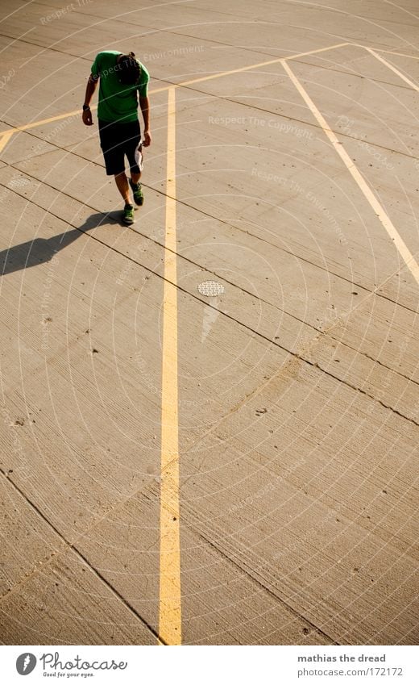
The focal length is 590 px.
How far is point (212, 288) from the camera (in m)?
5.938
